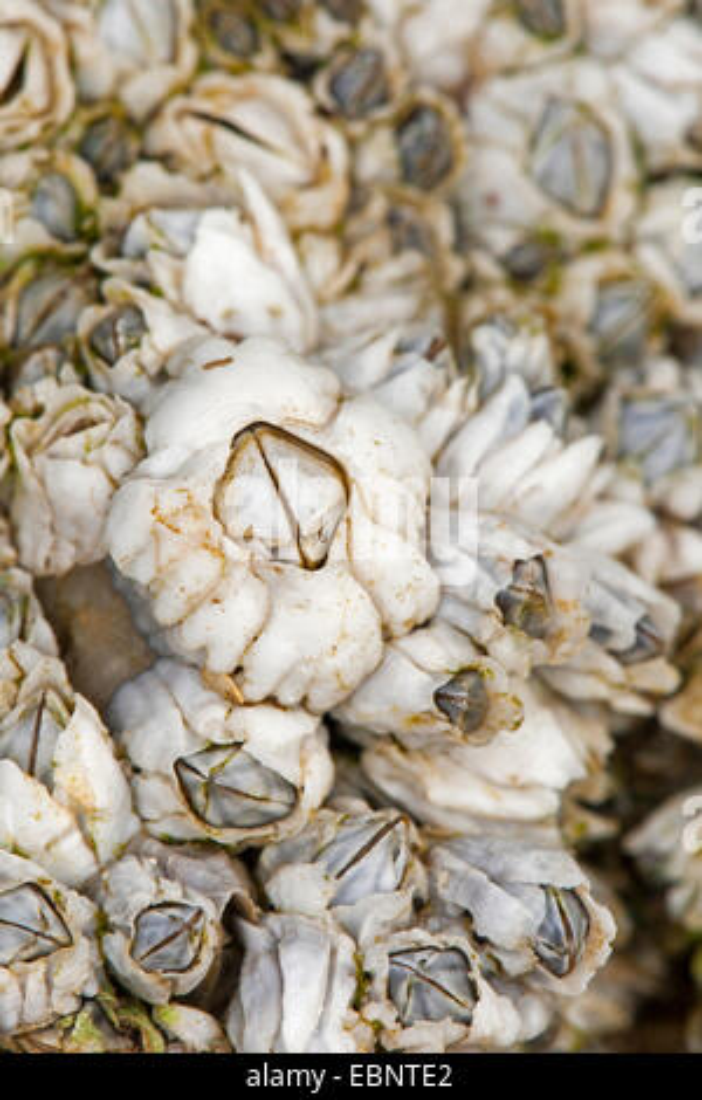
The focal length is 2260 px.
What's the depth to the white barnacle shell located at (x=277, y=523) (millimeters)? Digits only.
74
What distance is the barnacle opening slit located at (x=281, y=497) from the camera at (millimeters)? Digits only.
74
If you measured straight from point (x=148, y=927) to the barnacle opening slit located at (x=281, y=497) with a ruler, what would you get (millimeters)? Digits only.
15
What depth does the camera see point (x=148, y=927) at (millimeters)? Digits only.
73
i need the depth for point (x=183, y=434)
Answer in millimeters. Digits only.
76
Measure how far point (x=33, y=595) and the white barnacle shell located at (x=277, y=523) are from each other. Answer in millimeters. Digits only.
10
I'm wondering how far point (x=267, y=445) is from point (x=183, y=434). Answer in millimeters. Digits only.
3
